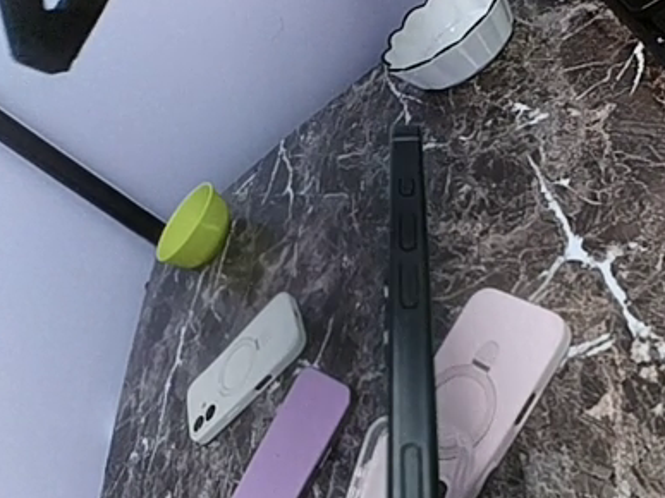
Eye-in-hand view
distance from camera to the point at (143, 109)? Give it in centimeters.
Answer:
Roughly 83.6 centimeters
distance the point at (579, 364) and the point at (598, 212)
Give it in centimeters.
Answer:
Roughly 10.1 centimeters
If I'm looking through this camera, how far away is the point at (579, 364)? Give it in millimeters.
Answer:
Roughly 284 millimeters
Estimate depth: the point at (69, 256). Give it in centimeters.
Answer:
Roughly 82.9 centimeters
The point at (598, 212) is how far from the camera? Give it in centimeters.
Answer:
Roughly 33.0 centimeters
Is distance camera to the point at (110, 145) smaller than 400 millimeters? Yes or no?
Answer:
No
